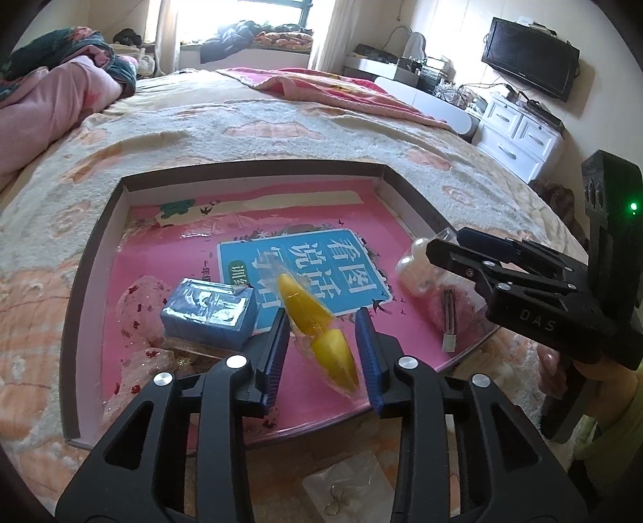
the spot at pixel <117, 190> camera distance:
6.5 inches
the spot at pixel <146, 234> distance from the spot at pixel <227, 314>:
5.7 inches
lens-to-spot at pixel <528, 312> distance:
3.4 inches
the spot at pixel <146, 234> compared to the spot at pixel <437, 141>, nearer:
the spot at pixel <146, 234>
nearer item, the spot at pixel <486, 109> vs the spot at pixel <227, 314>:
the spot at pixel <227, 314>
